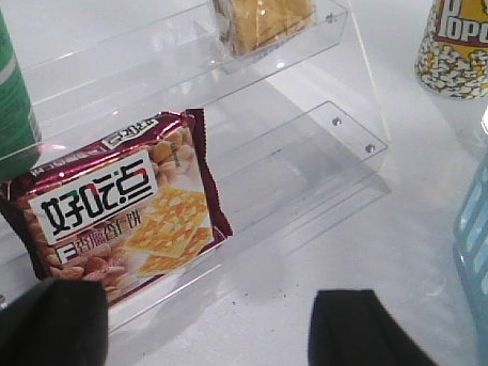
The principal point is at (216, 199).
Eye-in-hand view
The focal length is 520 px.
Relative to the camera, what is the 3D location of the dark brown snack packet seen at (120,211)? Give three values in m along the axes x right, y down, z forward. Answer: -0.064, 0.008, 0.346
